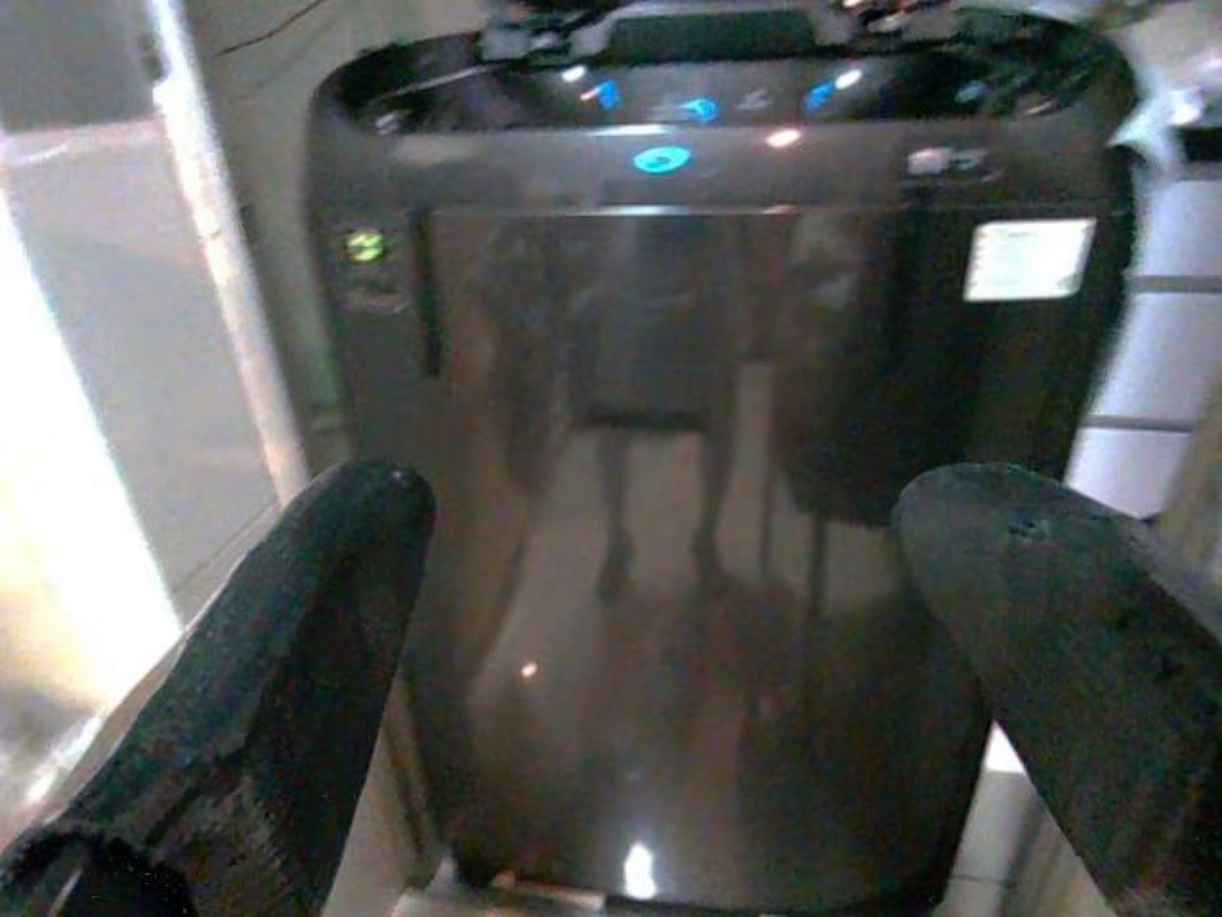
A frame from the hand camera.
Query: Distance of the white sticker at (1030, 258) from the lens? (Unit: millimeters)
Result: 447 millimeters.
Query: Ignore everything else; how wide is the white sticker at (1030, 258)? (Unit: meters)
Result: 0.047 meters.
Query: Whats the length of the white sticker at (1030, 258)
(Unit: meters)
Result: 0.066 meters.
